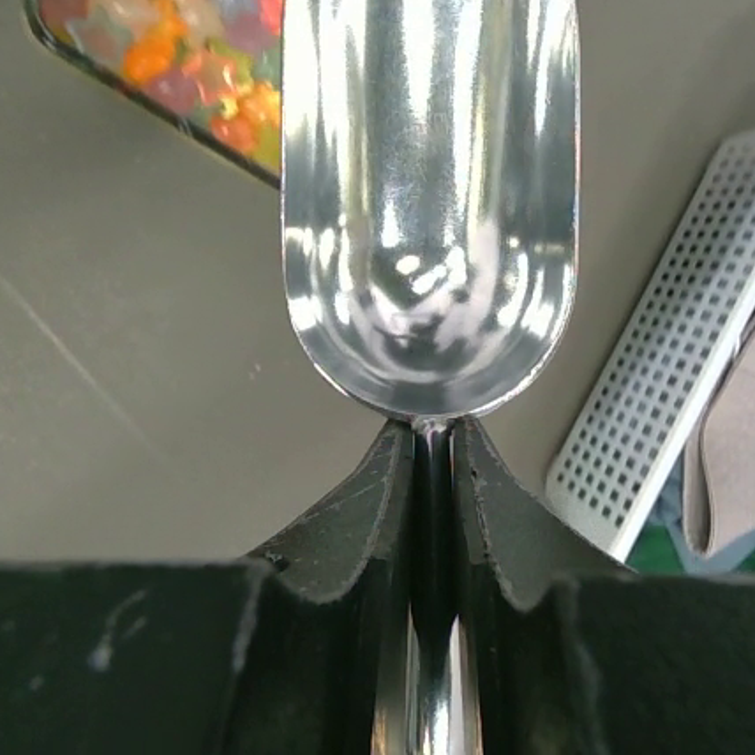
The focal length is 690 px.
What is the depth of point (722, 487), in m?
0.420
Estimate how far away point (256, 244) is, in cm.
32.3
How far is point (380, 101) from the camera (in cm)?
10.3
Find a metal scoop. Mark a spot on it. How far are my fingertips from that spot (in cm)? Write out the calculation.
Where the fingertips would meet: pixel (437, 431), depth: about 14.9 cm
Metal scoop: pixel (429, 18), depth: about 10.0 cm
Forward = object depth - fingertip depth = 10.0 - 14.9 = -4.9 cm
Right of the fingertips: about 0.0 cm
Down from the fingertips: about -6.6 cm
Total distance = sqrt(forward^2 + right^2 + down^2) = sqrt((-4.9)^2 + 0.0^2 + (-6.6)^2) = 8.2 cm
